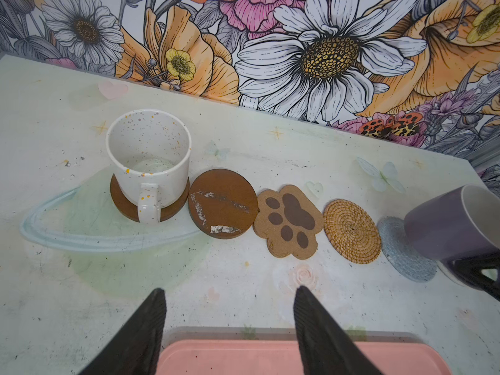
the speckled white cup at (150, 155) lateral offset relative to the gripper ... left by 4.5 inches
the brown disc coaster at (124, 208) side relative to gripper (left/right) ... left
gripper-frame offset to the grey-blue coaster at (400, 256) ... right by 11.4 inches; down by 7.0 inches; forward by 7.9 inches
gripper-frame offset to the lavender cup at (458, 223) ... right by 11.8 inches; down by 3.2 inches; forward by 6.1 inches
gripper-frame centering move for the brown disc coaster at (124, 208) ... left by 5.5 inches; down by 2.7 inches
